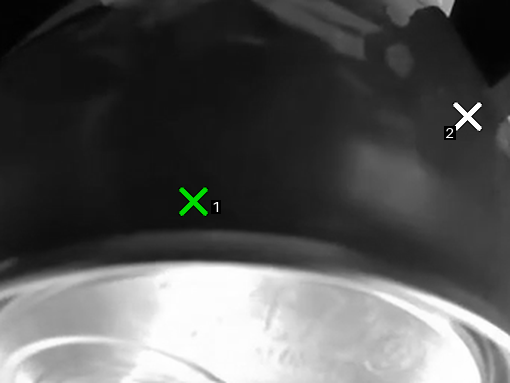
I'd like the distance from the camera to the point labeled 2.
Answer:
About 5.6 centimeters.
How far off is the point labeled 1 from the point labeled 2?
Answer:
About 3.4 centimeters.
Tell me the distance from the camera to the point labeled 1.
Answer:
About 5.0 centimeters.
